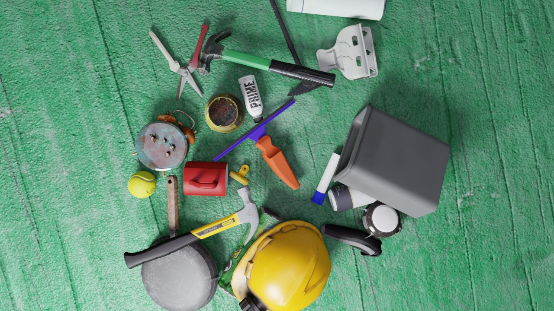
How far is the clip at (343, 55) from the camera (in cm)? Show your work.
Edge pixels: (316, 52), (375, 52)
Real size across the view ≈ 14.1 cm
Size in pixels = 375 − 316 = 59 px
Focal length ≈ 400 px
Distance from the camera = focal length × real size ÷ size in pixels = 400 × 14.1 ÷ 59 = 95.6 cm
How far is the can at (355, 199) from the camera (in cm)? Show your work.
Edge pixels: (333, 210), (376, 199)
Real size across the view ≈ 10.9 cm
Size in pixels = √((376 − 333)² + (210 − 199)²) = 44 px
Distance from the camera = focal length × real size ÷ size in pixels = 400 × 10.9 ÷ 44 = 99.1 cm
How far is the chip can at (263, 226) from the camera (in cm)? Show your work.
Edge pixels: (273, 210), (223, 290)
Real size across the view ≈ 23.2 cm
Size in pixels = √((273 − 223)² + (290 − 210)²) = 94 px
Distance from the camera = focal length × real size ÷ size in pixels = 400 × 23.2 ÷ 94 = 98.7 cm
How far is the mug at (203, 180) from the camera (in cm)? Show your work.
Edge pixels: (183, 178), (228, 178)
Real size across the view ≈ 10.6 cm
Size in pixels = 228 − 183 = 45 px
Distance from the camera = focal length × real size ÷ size in pixels = 400 × 10.6 ÷ 45 = 94.2 cm
